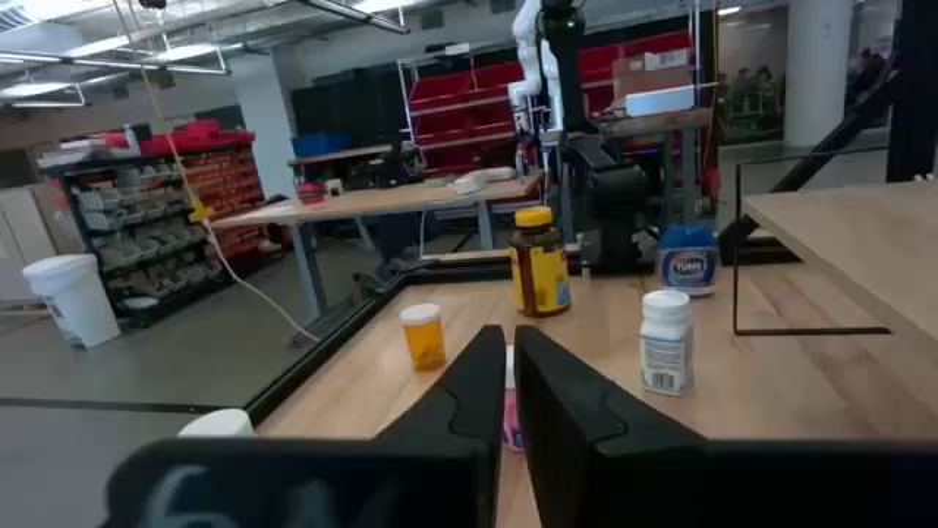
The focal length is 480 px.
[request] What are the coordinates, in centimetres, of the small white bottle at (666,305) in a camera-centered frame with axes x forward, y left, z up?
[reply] 40.8, -16.7, -3.2
